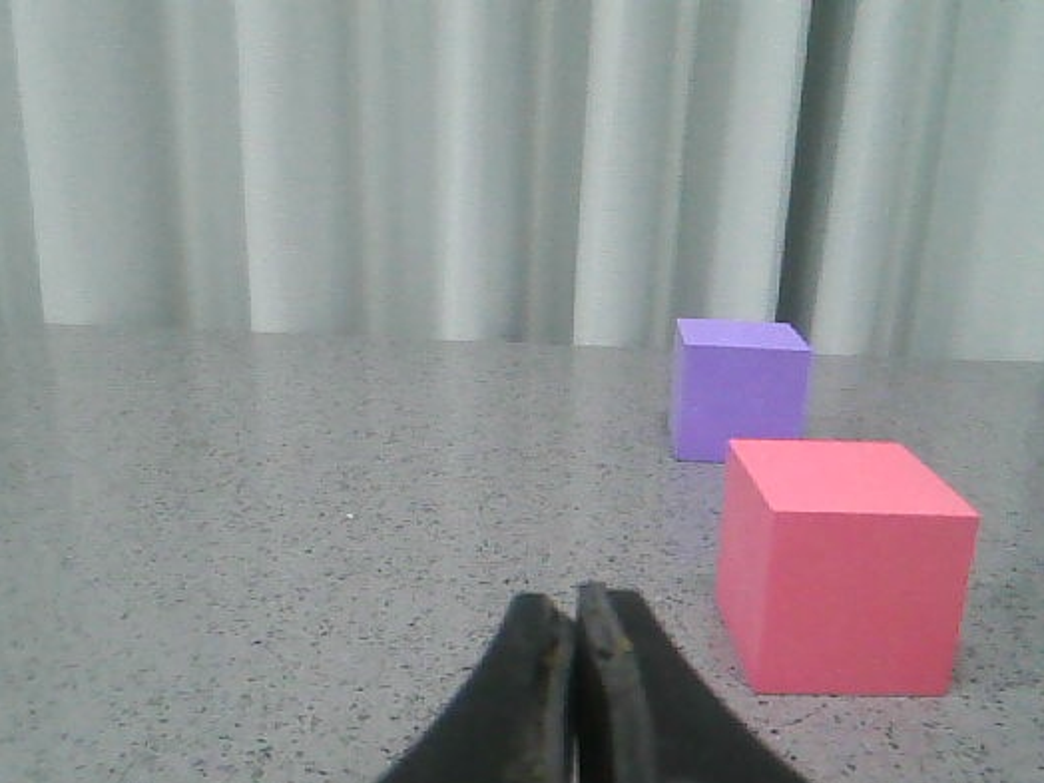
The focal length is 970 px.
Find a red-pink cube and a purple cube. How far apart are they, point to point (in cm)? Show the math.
Red-pink cube: pixel (845, 542), depth ≈ 28.2 cm
Purple cube: pixel (740, 373), depth ≈ 47.3 cm
Offset in the image plane ≈ 6.1 cm
Depth offset = 47.3 − 28.2 = 19.1 cm
Straight-line distance = √(offset in the image plane² + depth offset²) = √(6.1² + 19.1²) = 20.1 cm
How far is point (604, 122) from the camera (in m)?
0.663
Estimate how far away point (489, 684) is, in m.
0.096
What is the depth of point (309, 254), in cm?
70.0
